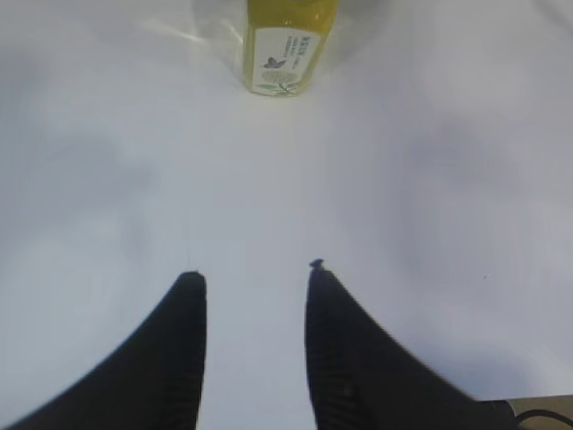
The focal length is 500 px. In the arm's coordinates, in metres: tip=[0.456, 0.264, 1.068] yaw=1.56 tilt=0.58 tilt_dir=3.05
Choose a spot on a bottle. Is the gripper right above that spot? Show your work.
Bottle: at (291, 22)
Spot straight below the gripper: (230, 289)
Error right in the picture ≈ 0.033 m
Error up in the picture ≈ 0.169 m
Picture right, in the arm's axes = (cos(yaw), sin(yaw)) = (cos(1.56), sin(1.56)) = (0.011, 1.000)
Picture up, in the arm's axes = (-sin(yaw), cos(yaw)) = (-1.000, 0.011)
Move = error right × picture right + error up × picture up = 0.033 × (0.011, 1.000) + 0.169 × (-1.000, 0.011) = (-0.169, 0.035) m
Target = tip + move = (0.456, 0.264) + (-0.169, 0.035) = (0.287, 0.299) m
Distance to move = √((-0.169)² + 0.035²) = 0.173 m
Lined up (within 0.02 m)? 0.173 ≥ 0.02, so no
